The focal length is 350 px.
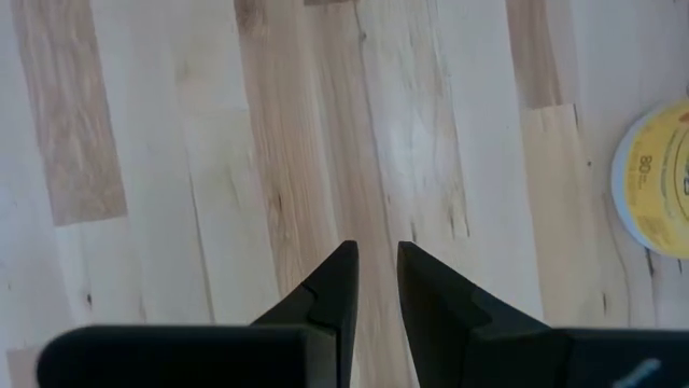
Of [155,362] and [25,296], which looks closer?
[155,362]

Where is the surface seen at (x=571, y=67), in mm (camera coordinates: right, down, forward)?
(152, -86, 232)

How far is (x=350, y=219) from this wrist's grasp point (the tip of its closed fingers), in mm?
120

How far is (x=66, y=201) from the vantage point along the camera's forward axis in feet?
0.719

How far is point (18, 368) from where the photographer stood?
222 mm

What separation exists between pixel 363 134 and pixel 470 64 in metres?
0.085

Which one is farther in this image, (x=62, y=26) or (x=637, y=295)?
(x=637, y=295)

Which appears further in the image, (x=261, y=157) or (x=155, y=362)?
(x=261, y=157)

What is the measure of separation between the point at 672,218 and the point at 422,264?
198 mm

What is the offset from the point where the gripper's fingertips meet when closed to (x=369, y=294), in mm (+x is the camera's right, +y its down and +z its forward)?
(6, 47, 122)

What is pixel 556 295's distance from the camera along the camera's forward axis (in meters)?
0.238

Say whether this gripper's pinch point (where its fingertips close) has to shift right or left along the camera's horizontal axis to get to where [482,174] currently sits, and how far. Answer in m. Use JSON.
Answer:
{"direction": "right", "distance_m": 0.081}

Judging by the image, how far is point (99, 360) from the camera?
1.38 inches

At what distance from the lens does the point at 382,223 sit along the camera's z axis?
0.230 meters

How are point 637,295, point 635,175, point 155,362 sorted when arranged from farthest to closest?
1. point 637,295
2. point 635,175
3. point 155,362

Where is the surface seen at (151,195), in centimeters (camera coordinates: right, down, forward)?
(-12.4, 0.0, 22.2)

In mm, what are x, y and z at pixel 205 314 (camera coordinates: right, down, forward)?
(-91, 78, 227)

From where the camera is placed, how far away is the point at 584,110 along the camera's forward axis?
0.767ft

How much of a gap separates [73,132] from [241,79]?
0.110m

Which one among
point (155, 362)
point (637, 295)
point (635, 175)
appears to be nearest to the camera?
point (155, 362)

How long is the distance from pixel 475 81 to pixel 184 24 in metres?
0.190

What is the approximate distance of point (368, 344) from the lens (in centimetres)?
23.3

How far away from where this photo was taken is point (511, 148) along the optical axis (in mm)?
232

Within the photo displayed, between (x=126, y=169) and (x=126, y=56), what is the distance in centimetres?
7.1

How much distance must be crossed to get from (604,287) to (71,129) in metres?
0.368

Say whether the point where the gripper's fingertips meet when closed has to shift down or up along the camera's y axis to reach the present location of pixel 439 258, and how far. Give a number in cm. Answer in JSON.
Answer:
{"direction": "down", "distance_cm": 2.3}

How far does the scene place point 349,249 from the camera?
0.096 metres
